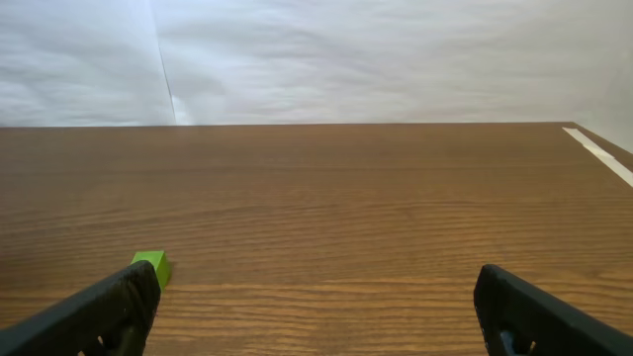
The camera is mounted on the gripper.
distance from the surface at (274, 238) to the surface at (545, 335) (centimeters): 31.4
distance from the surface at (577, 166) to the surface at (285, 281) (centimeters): 49.0
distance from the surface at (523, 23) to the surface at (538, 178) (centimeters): 27.5
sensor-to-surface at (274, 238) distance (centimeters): 36.2
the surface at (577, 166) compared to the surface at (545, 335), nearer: surface at (545, 335)
